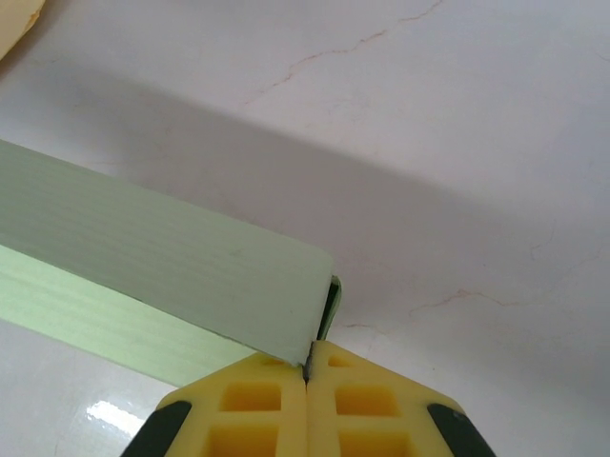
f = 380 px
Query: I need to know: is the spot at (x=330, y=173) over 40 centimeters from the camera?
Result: nope
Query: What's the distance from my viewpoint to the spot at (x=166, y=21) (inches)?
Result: I'd estimate 10.1 inches.
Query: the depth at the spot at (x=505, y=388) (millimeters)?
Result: Somewhere near 183 millimeters.
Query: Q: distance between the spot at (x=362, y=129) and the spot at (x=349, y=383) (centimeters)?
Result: Roughly 17.7 centimeters.
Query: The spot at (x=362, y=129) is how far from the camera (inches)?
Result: It's 8.7 inches away.
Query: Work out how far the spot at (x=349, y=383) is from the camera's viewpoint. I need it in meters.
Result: 0.071 meters.
